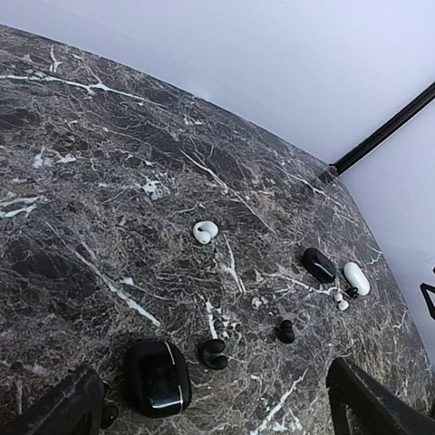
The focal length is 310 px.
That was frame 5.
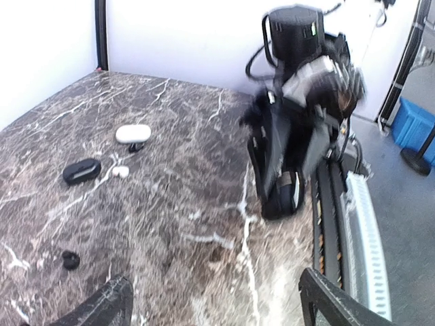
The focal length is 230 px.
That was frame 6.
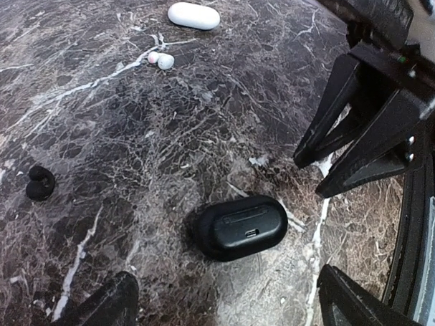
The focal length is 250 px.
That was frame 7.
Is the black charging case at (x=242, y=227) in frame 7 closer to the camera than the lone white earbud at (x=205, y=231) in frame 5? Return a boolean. True
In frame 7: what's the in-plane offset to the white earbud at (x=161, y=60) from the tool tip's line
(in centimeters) Left: 6.4 cm / up: 8.2 cm
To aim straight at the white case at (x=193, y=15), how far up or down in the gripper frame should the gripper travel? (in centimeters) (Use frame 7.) Up: 13.5 cm
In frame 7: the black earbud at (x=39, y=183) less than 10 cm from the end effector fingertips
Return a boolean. False
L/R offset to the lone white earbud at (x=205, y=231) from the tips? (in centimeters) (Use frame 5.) Left: 0.8 cm
